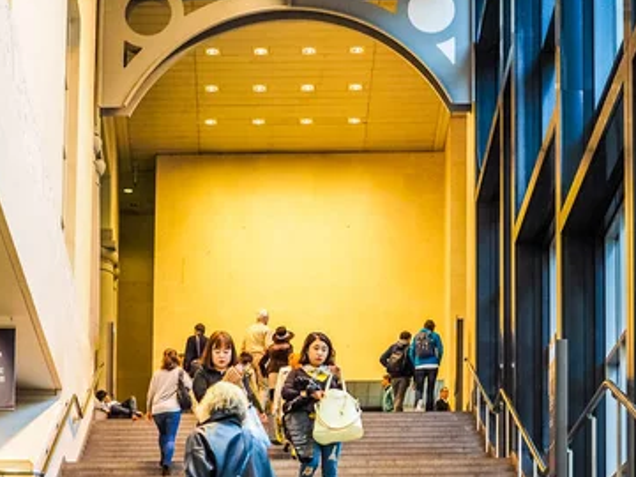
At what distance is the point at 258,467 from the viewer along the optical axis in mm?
7912

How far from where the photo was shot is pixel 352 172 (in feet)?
121

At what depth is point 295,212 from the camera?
3684 centimetres

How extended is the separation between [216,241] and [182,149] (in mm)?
2059

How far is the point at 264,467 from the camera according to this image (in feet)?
26.0

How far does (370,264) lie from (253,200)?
2.81 metres

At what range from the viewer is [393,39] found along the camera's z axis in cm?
2733

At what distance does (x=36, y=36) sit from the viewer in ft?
58.4

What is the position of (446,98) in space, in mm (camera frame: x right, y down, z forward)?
(1959, -2146, 27031)

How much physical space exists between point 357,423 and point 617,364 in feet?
15.3

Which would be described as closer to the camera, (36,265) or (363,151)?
(36,265)

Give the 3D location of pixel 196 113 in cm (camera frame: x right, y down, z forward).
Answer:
(-238, -245, 3488)

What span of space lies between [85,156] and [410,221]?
13254mm

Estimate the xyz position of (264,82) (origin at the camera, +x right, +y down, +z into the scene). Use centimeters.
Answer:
(-100, -289, 3284)

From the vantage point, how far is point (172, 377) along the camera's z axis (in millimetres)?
17274

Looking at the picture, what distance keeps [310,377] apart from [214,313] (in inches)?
979

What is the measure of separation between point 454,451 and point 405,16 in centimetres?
899

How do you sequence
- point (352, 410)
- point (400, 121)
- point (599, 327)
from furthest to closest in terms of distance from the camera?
point (400, 121), point (599, 327), point (352, 410)

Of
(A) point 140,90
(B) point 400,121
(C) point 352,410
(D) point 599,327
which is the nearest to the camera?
(C) point 352,410

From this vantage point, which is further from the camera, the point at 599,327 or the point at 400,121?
the point at 400,121

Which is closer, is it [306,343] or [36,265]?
[306,343]

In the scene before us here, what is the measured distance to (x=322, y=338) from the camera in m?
12.4

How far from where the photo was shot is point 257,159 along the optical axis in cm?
3718
